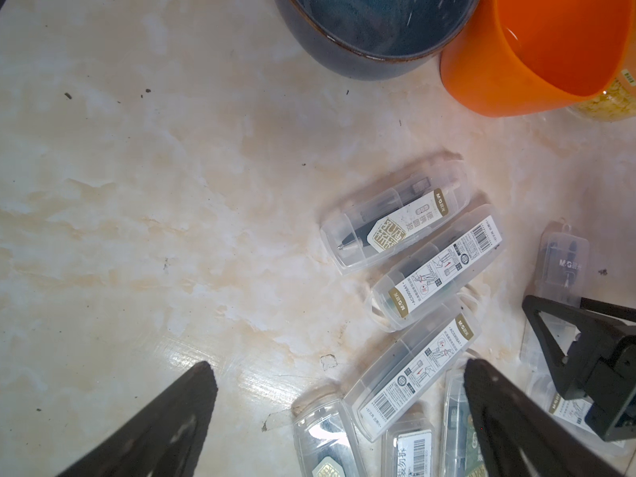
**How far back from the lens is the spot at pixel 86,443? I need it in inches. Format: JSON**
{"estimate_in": 7.8}

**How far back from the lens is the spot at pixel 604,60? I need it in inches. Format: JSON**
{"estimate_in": 6.7}

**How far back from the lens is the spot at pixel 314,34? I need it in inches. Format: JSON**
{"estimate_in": 5.8}

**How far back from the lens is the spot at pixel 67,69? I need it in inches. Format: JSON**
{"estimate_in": 7.1}

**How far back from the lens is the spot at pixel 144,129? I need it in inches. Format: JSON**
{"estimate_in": 7.5}

